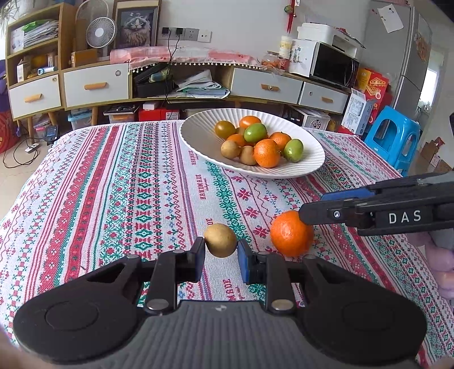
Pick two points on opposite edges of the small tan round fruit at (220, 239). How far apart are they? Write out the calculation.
Actual size ~ 2.6 cm
Edges: (215, 223), (226, 256)
Apparent size = sqrt((226 - 215)**2 + (256 - 223)**2) = 35 px
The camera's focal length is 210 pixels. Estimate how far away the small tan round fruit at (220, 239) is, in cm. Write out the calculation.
Distance = focal length * actual size / apparent size = 210 * 2.6 / 35 = 15.6 cm
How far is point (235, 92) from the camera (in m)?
1.084
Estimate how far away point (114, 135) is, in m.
0.333
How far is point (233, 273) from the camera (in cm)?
17.1
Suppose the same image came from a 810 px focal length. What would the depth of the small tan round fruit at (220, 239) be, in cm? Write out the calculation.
Distance = focal length * actual size / apparent size = 810 * 2.6 / 35 = 60.2 cm
